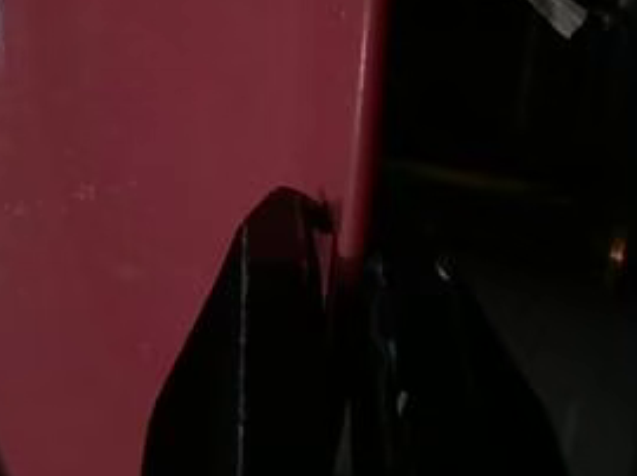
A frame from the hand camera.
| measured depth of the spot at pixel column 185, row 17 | 15 cm |
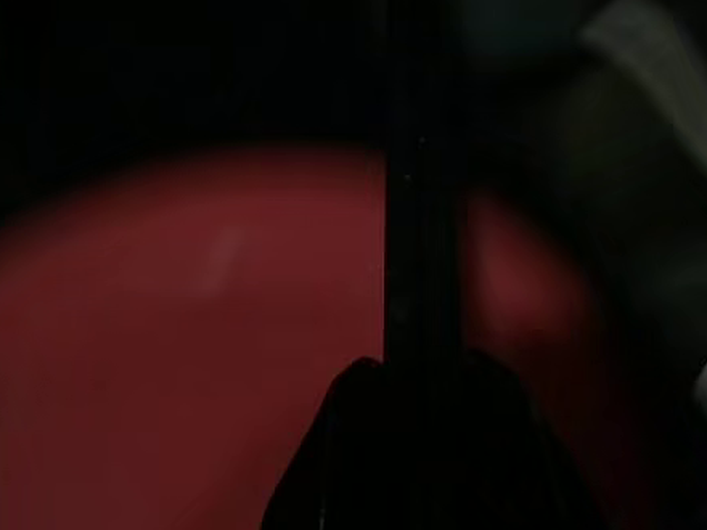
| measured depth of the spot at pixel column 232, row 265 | 18 cm |
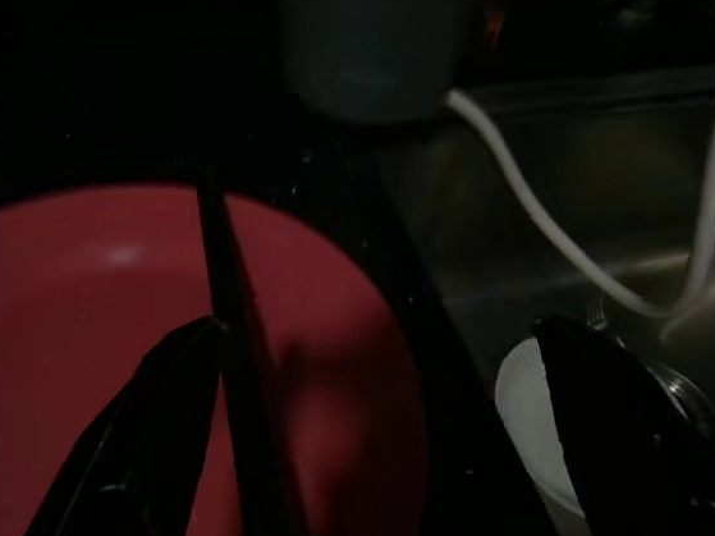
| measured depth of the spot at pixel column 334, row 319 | 20 cm |
